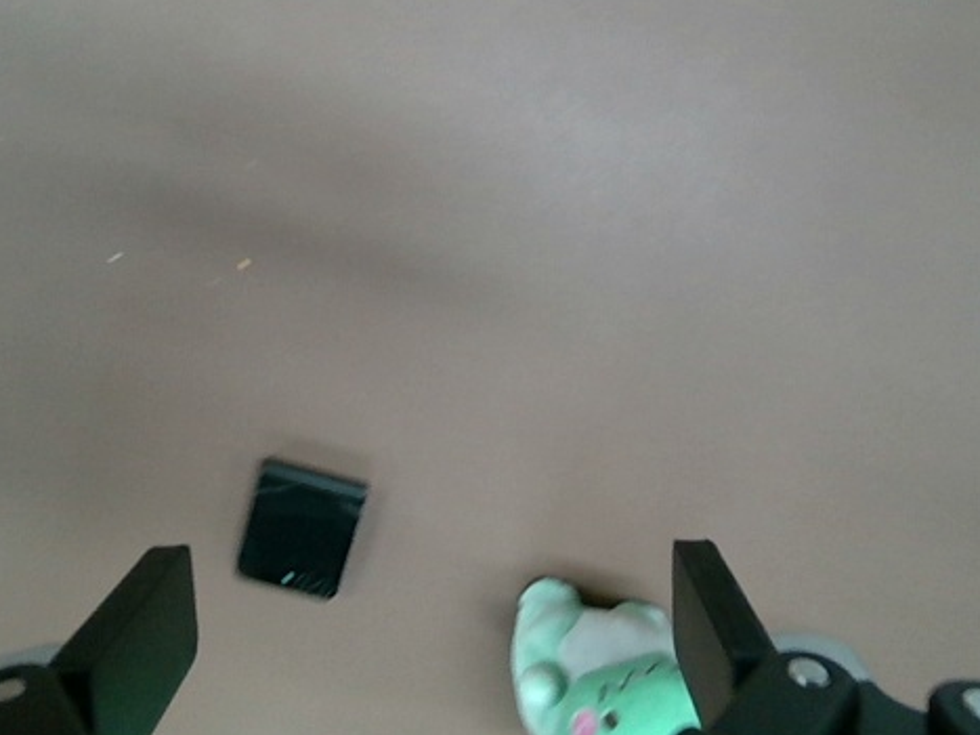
> Depth reading at the plush?
approx. 42.9 cm
> From this photo, how wide is the phone?
approx. 7.0 cm
> Now find how far the phone near (303, 530) is from the plush near (607, 691).
approx. 22.5 cm
